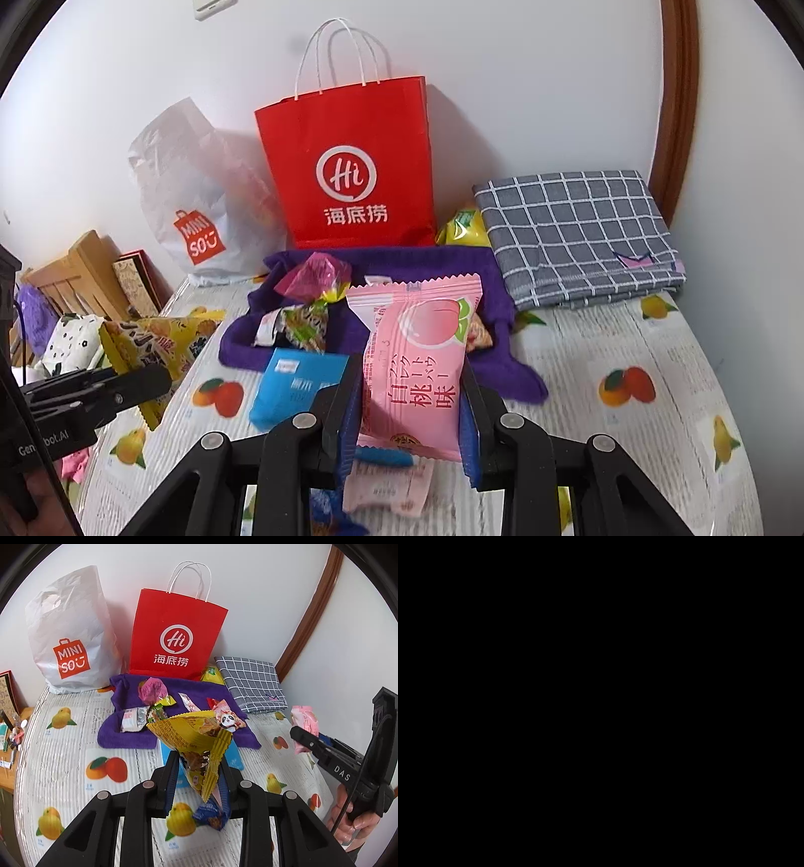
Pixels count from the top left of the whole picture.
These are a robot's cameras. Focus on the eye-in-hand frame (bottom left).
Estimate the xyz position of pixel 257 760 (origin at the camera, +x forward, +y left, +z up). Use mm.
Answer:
(371, -164, -114)

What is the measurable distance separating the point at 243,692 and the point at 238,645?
20.8cm

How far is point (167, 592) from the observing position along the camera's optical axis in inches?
10.03

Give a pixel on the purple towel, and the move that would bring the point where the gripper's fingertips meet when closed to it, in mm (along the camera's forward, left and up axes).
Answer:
(129,735), offset (137, 124, -1)

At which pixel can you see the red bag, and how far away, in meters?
(176,635), 0.345 meters

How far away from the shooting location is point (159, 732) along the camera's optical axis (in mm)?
127

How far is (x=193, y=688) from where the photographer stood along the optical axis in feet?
1.530

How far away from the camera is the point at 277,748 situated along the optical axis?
1.385 ft

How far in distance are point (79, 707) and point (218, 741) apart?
1.170ft

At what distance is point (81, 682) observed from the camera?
1.004 ft

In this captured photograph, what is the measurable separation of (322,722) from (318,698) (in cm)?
10.6

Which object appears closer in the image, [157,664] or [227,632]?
[157,664]

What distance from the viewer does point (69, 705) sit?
0.289 m

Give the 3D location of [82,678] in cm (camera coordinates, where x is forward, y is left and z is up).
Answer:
(29.5, 27.9, 9.4)

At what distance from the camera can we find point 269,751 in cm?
40.2

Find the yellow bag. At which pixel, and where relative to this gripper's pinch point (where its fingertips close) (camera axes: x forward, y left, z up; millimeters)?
(196, 740), offset (-10, -1, 16)

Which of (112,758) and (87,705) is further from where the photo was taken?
(87,705)

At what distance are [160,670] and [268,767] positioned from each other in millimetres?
405

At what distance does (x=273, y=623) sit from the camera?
49.4 centimetres

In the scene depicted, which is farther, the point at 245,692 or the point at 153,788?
the point at 245,692
